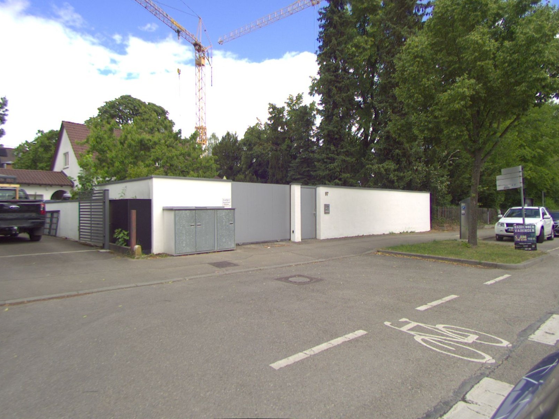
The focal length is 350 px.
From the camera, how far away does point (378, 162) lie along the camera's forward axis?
2004 cm

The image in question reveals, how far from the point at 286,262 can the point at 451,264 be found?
4.42 m

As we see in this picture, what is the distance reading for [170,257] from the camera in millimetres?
8900

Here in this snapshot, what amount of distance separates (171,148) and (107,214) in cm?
1299

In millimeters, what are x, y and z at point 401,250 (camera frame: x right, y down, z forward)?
(3912, 1251, 11449)

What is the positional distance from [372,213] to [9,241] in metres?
15.0

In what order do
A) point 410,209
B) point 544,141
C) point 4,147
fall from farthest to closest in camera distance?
point 4,147
point 544,141
point 410,209

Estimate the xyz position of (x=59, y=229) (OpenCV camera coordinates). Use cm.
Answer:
(-873, 77, 1319)

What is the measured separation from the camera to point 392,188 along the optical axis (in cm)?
1862

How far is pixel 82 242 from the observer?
11.0m

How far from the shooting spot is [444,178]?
22.3 meters

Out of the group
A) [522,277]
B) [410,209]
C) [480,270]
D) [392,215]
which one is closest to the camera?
[522,277]

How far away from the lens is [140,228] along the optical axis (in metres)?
9.37

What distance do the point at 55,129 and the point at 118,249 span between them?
30.5m

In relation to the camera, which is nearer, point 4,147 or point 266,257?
point 266,257

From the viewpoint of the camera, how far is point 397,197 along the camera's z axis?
19034mm

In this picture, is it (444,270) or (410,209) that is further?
(410,209)

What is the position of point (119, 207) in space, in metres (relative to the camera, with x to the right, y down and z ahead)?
(-4.66, -0.05, 9.79)

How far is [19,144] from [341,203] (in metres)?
33.8

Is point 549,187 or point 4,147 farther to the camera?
point 4,147

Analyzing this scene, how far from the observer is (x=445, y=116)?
11264 millimetres

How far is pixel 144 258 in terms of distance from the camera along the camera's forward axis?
854 centimetres

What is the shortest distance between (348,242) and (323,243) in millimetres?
1080
